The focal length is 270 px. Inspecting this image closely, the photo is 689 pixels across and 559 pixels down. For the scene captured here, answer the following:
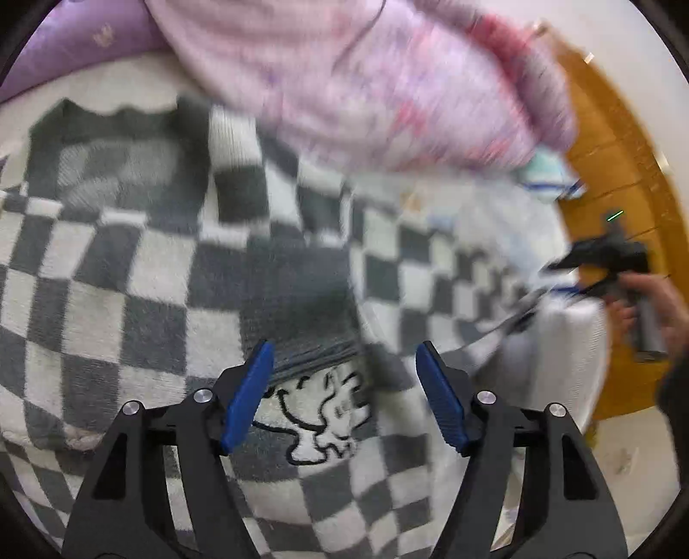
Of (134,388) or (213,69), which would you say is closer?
(134,388)

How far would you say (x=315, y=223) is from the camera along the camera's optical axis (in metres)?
0.20

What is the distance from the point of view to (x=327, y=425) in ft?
0.54

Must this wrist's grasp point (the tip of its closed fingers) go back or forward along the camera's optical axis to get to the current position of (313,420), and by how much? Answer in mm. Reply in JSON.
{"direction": "forward", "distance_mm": 30}

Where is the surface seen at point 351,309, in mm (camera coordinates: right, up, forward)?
(5, -25, 197)

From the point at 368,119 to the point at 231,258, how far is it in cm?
16.0

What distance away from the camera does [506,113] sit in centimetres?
24.4

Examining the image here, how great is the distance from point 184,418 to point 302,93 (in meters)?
0.23

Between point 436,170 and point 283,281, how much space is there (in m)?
0.19

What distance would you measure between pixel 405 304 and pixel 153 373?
201 millimetres

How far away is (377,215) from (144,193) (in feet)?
0.64

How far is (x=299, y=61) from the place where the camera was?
17.6cm

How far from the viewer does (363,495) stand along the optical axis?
158mm

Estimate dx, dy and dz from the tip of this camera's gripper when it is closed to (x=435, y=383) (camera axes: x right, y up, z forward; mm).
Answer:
(34, -5, -42)

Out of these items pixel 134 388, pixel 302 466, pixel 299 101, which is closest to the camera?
pixel 134 388

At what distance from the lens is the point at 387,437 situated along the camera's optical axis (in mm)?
184

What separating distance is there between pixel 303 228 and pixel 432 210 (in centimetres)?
16.0

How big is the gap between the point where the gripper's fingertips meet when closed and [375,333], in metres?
0.08

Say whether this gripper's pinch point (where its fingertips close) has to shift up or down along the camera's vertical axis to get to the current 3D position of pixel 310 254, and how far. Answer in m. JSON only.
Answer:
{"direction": "up", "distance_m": 0.051}

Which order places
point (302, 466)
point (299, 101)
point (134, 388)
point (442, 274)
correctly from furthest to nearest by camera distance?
1. point (442, 274)
2. point (299, 101)
3. point (302, 466)
4. point (134, 388)

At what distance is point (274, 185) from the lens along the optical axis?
190mm

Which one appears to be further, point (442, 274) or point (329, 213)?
point (442, 274)

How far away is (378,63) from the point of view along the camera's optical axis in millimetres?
199

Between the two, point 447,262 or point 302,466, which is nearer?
point 302,466

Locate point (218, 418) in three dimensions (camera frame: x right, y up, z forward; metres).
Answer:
(-0.038, -0.043, 0.064)

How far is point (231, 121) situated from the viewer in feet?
0.54

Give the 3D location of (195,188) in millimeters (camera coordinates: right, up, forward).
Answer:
(-104, 61, 156)
